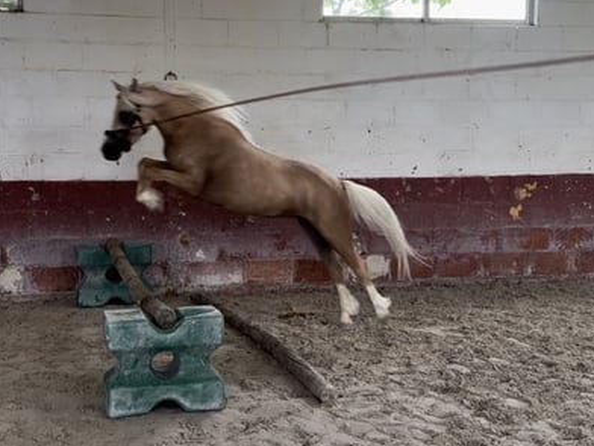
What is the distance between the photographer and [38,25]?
4357mm

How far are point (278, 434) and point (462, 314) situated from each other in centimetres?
195

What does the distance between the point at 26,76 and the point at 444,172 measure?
249 centimetres

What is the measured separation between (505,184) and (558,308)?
0.98 metres

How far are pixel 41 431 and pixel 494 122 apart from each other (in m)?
3.49

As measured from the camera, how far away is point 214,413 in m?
2.57

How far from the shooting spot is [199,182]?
340 cm

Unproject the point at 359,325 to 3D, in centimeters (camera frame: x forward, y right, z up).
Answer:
(387, 30, -49)

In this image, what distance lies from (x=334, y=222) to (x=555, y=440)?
153cm

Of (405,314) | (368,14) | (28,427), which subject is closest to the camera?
(28,427)

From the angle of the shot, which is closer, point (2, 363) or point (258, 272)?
point (2, 363)

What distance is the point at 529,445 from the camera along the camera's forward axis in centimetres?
233

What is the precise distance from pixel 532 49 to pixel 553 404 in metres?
2.87

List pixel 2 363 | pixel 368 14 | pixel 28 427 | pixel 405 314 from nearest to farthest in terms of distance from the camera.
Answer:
pixel 28 427, pixel 2 363, pixel 405 314, pixel 368 14

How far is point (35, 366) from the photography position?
3.10 metres

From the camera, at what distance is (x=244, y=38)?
4.65 meters

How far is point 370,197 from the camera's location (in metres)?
3.58

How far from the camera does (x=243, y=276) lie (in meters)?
4.66

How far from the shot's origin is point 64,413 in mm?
2548

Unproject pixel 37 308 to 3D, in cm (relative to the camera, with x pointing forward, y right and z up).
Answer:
(418, -136, -45)

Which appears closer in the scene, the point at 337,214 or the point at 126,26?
the point at 337,214

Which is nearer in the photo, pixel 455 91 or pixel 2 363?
pixel 2 363

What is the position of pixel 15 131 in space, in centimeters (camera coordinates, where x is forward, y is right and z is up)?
(435, -153, 50)
